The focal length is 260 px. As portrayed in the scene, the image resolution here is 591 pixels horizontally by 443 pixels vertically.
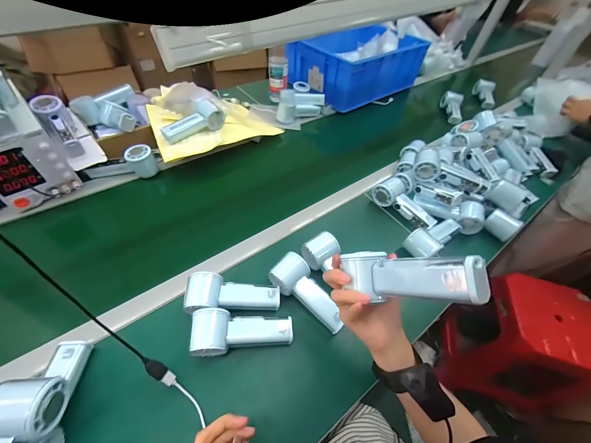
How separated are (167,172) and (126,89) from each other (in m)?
0.28

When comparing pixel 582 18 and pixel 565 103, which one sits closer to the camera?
pixel 565 103

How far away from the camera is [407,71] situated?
1.05 meters

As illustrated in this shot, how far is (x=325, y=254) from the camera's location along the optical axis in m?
0.48

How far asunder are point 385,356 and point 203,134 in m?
0.63

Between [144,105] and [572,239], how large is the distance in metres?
1.34

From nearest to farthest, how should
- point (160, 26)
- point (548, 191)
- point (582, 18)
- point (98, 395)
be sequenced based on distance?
1. point (160, 26)
2. point (98, 395)
3. point (548, 191)
4. point (582, 18)

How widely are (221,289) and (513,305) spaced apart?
0.93 metres

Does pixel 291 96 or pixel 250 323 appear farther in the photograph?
pixel 291 96

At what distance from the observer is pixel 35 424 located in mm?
268

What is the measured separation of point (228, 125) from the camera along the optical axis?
713mm

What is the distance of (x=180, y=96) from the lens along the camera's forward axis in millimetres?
741

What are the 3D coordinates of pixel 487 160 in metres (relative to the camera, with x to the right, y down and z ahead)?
(0.505, -0.162, 0.675)

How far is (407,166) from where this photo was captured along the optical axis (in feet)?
2.21

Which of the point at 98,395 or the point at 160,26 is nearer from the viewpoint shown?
the point at 160,26

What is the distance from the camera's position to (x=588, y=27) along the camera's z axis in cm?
113.9

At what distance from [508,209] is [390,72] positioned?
668mm

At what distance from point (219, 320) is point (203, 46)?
1.134ft

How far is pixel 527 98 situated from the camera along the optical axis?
1.13 metres

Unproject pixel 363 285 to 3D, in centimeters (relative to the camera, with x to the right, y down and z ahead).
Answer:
(7.8, 7.3, 29.5)

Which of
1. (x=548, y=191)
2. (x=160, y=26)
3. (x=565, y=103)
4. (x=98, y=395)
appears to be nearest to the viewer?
(x=160, y=26)

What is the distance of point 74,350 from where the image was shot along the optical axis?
36.0 cm

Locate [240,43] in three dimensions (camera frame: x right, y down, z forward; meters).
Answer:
(-0.054, -0.178, 0.255)
